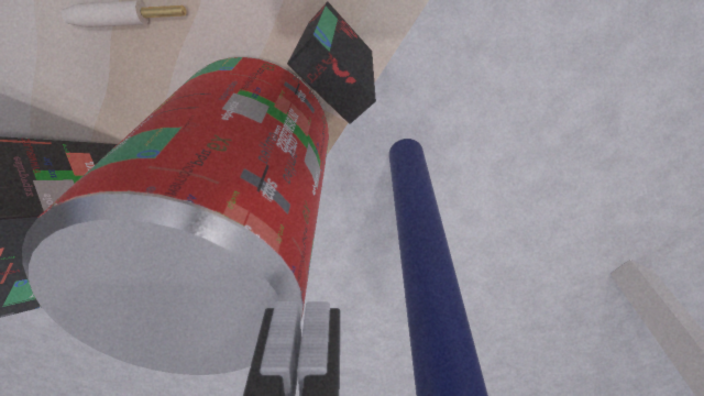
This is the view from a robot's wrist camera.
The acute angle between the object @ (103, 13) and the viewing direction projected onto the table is 86 degrees.
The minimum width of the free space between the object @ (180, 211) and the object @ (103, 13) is 0.8 in.
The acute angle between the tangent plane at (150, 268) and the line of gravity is 90 degrees.
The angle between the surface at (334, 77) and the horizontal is 0 degrees.
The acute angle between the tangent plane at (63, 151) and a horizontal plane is 90 degrees.
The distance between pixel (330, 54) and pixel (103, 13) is 4.2 in.
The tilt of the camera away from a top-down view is 37 degrees.
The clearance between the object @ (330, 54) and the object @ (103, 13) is 2.0 in.
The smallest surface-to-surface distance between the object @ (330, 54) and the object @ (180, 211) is 0.8 in.
